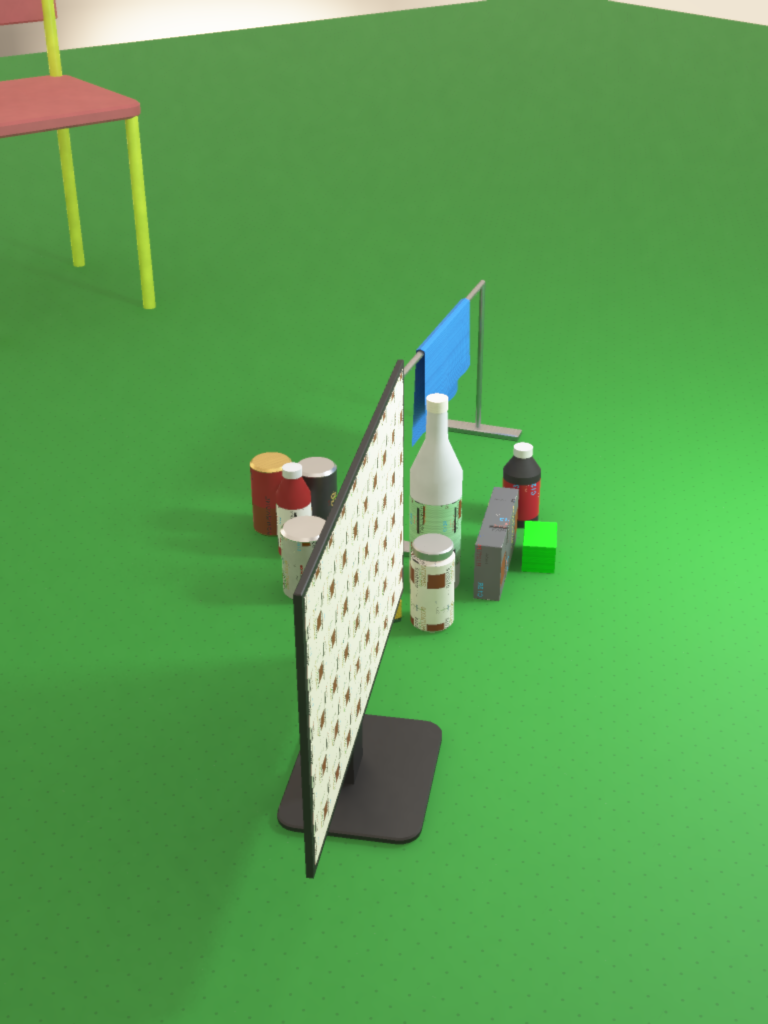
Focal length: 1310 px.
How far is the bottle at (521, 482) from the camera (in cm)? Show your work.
True size ≈ 14.1 cm
Edges: (521, 443), (521, 528)
Size in pixels = 528 - 443 = 85 px
Distance = focal length × true size / size in pixels = 1310 × 14.1 / 85 = 217.3 cm
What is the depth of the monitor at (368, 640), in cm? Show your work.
True size ≈ 53.0 cm
Edges: (354, 838), (388, 380)
Size in pixels = √((388 - 354)² + (838 - 380)²) = 459 px
Distance = focal length × true size / size in pixels = 1310 × 53.0 / 459 = 151.3 cm
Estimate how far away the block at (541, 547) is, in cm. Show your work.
True size ≈ 4.8 cm
Edges: (523, 546), (555, 548)
Size in pixels = √((555 - 523)² + (548 - 546)²) = 32 px
Distance = focal length × true size / size in pixels = 1310 × 4.8 / 32 = 196.5 cm
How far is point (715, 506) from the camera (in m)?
2.180
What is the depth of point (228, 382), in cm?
264.3
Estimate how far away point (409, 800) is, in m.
1.538
